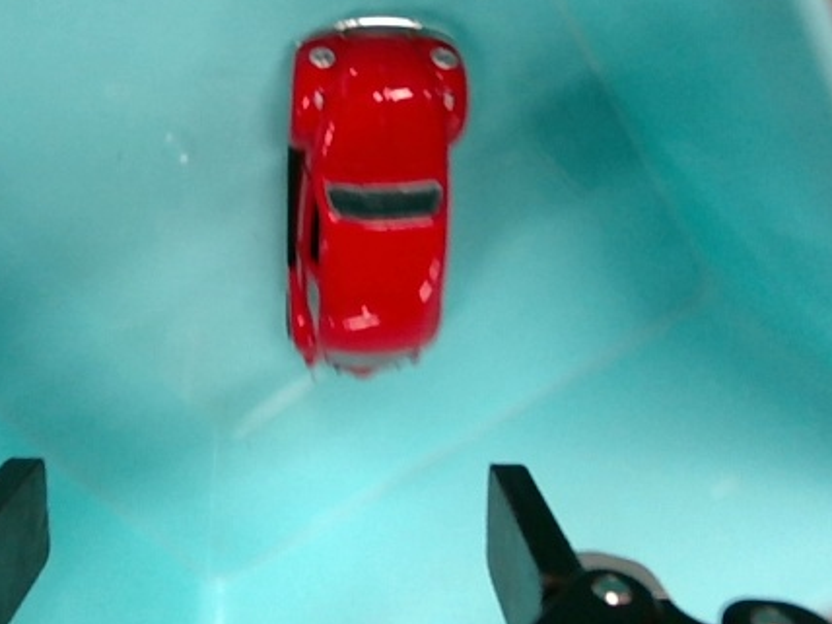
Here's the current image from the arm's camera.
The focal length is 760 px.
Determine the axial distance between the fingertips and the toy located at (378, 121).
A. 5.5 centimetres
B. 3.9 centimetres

A

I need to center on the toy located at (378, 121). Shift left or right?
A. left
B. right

B

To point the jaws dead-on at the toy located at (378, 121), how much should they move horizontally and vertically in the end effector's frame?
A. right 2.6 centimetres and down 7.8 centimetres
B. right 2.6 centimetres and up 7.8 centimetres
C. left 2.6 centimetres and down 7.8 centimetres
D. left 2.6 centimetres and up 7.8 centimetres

B

